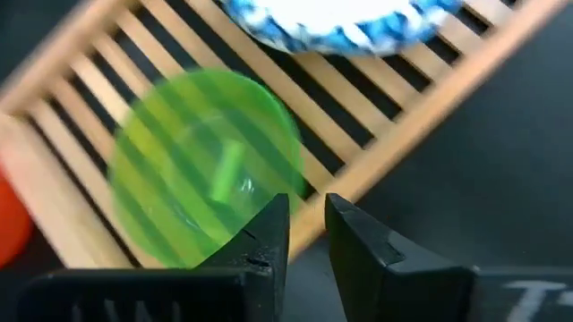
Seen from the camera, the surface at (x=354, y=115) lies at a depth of 7.7 inches.
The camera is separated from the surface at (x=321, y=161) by 7.7 inches.
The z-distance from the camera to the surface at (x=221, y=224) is 8.0 inches.
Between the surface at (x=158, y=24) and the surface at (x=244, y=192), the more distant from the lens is the surface at (x=158, y=24).
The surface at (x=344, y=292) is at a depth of 3.4 inches.
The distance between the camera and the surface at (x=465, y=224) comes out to 7.0 inches.
